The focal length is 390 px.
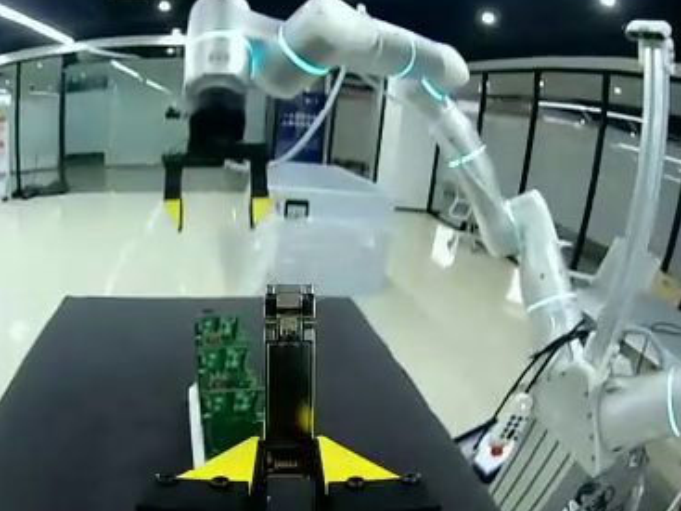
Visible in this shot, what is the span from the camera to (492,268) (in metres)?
4.151

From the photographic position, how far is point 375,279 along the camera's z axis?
288.9 centimetres

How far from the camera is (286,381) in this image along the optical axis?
11.6 centimetres

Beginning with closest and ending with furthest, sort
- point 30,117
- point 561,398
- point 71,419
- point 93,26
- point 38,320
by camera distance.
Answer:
point 71,419
point 561,398
point 38,320
point 93,26
point 30,117

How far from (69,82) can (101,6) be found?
66.76 inches

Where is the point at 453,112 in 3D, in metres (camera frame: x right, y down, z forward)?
(0.248, -0.310, 0.782)

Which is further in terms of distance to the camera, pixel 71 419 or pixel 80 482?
pixel 71 419

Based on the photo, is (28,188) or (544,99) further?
(28,188)

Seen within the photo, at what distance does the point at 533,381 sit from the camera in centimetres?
70.3

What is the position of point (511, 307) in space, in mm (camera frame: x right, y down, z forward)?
(1482, 415, 3130)

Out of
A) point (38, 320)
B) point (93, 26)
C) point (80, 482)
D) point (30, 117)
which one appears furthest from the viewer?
point (30, 117)

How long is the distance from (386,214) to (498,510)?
2.472 metres

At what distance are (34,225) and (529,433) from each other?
189.53 inches

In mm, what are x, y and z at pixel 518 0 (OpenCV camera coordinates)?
(1705, -2385, 2794)

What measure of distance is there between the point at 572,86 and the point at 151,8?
4.935 metres

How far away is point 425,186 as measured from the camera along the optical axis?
19.648 ft

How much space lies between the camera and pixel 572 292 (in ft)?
2.493

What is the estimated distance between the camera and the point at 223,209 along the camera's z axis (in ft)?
15.333

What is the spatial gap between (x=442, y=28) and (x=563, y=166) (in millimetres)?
2112

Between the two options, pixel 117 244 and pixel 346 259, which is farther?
pixel 117 244

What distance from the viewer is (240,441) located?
36.3 cm

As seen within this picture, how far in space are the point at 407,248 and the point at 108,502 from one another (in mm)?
4125

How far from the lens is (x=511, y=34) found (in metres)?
3.633
